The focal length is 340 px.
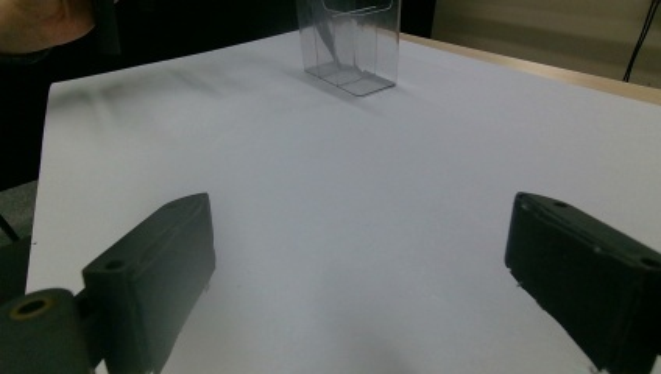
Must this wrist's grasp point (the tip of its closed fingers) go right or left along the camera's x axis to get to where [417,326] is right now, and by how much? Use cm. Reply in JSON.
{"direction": "right", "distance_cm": 3.3}

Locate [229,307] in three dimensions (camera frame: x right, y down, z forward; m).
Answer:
(-0.052, 0.063, 0.177)

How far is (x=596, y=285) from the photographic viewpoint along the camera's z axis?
0.203 ft

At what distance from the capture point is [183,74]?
48.6cm

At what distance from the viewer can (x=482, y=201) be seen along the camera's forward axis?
0.225m

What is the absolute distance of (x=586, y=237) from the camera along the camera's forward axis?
64 mm

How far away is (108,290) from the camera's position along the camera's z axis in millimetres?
60

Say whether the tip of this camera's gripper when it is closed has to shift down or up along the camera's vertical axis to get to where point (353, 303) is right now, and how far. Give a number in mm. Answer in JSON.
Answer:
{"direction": "down", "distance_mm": 51}

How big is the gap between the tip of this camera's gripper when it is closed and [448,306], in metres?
0.089

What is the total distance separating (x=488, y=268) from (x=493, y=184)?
7.8 cm

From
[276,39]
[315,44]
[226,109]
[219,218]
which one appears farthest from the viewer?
[276,39]

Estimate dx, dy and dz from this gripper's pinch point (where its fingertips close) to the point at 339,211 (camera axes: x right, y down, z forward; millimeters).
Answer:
(-2, 8, 118)

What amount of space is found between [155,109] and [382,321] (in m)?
0.357

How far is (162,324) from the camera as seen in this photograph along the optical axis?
6.9 cm

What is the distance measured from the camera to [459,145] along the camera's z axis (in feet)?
0.927

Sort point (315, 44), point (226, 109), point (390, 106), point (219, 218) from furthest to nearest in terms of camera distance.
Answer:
point (315, 44) → point (226, 109) → point (390, 106) → point (219, 218)

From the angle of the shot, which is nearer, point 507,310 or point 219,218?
point 507,310

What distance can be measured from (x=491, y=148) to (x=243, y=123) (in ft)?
0.765

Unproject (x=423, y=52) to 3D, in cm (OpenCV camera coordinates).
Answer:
(13.5, -19.4, 48.3)

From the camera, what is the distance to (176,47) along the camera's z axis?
863mm

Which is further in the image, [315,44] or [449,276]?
[315,44]

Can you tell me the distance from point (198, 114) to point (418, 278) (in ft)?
0.982

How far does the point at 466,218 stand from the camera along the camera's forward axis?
214mm

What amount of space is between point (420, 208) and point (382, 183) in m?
0.037

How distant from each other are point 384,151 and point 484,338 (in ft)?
0.544

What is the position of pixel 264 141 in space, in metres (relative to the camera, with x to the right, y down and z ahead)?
(-0.060, -0.043, 0.315)

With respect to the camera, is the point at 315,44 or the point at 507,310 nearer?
the point at 507,310
